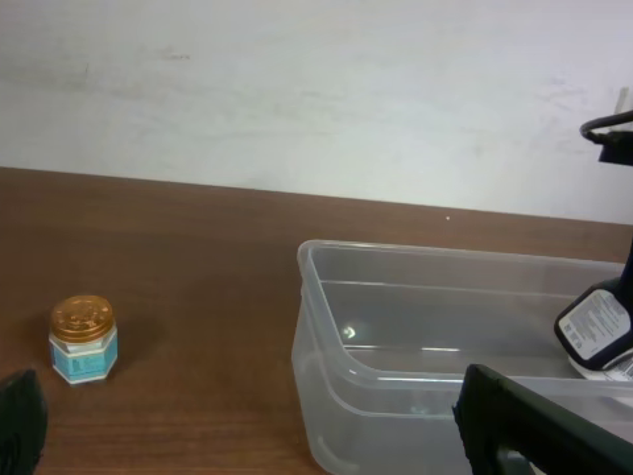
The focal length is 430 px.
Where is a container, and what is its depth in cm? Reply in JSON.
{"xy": [414, 312], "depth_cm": 35.0}
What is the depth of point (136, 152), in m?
0.596
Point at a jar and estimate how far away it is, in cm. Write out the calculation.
Pixel: (83, 327)
Endpoints: (83, 296), (83, 381)
Size in the image = 381 - 296 = 85 px
Real size ~ 5.8 cm
Distance = focal length * real size / size in the image = 430 * 5.8 / 85 = 29.3 cm
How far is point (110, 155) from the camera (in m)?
0.595
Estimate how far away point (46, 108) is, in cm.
55.6
